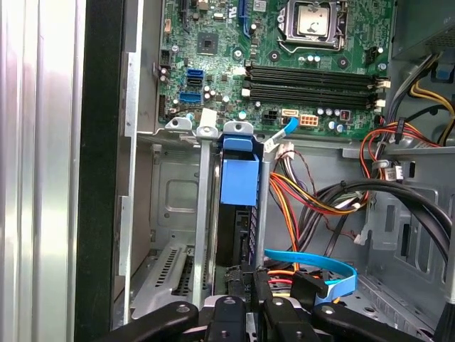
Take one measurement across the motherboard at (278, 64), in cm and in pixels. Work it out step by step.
Actual size ≈ 25.1 cm
Endpoints: (160, 59), (387, 70)
Apparent size = √((387 - 160)² + (70 - 59)²) = 227 px
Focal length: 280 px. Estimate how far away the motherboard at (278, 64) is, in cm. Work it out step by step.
Distance = focal length · actual size / apparent size = 280 · 25.1 / 227 = 31.0 cm
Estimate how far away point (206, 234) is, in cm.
17.5
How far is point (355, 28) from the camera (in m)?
0.309
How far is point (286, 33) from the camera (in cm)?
30.2
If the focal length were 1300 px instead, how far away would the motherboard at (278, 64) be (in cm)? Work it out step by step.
Distance = focal length · actual size / apparent size = 1300 · 25.1 / 227 = 143.7 cm
